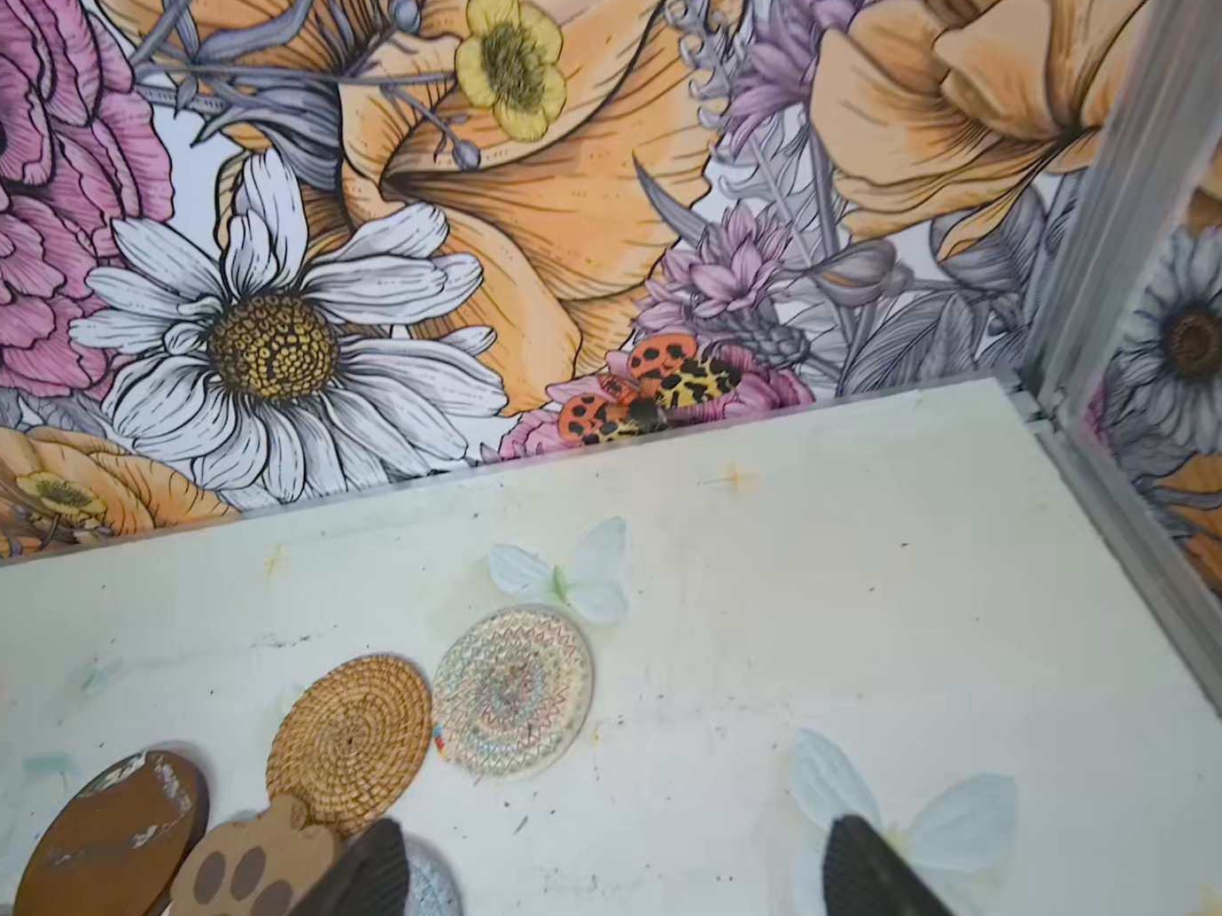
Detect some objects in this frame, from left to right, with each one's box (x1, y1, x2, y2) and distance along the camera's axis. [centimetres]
- woven wicker coaster: [267, 654, 433, 837], 37.3 cm
- woven wicker coaster: [436, 606, 593, 777], 37.1 cm

